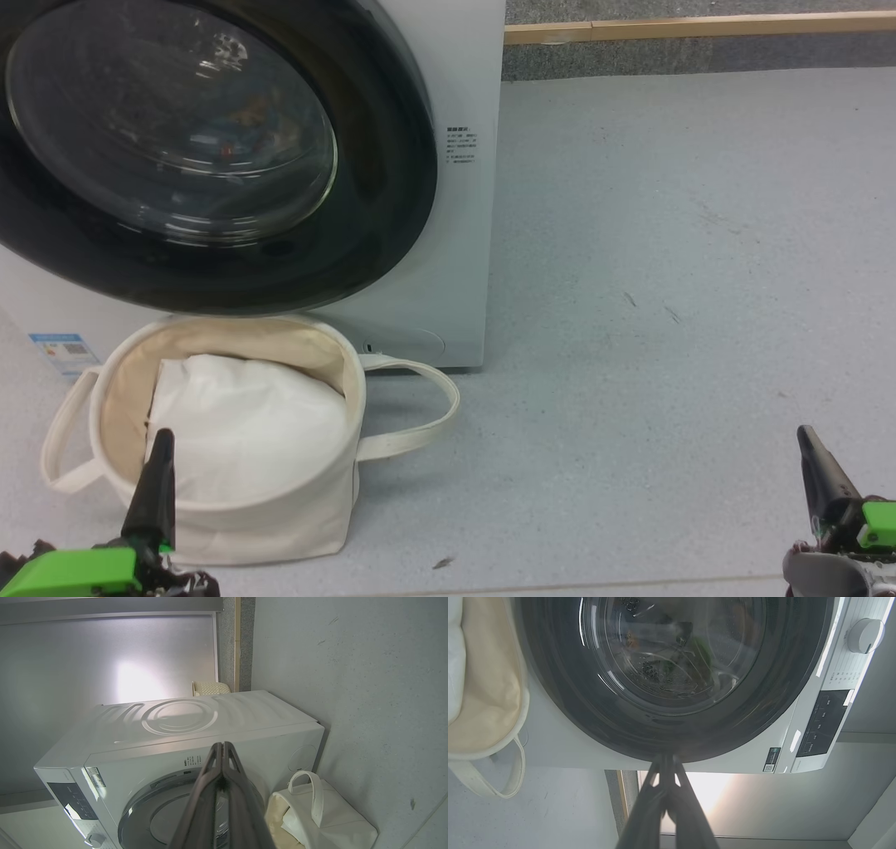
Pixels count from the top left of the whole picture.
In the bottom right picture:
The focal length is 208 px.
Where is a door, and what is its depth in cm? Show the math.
Position in the image: (781, 675)
Edge pixels: (538, 677), (809, 677)
Span in the image = 809 - 538 = 271 px
Physical span ≈ 47.1 cm
Depth = focal length * physical span / span in the image = 208 * 47.1 / 271 = 36.2 cm
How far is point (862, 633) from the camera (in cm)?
31.6
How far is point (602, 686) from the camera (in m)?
0.402
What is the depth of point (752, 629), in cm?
35.2
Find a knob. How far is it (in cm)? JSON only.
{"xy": [865, 636], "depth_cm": 31.8}
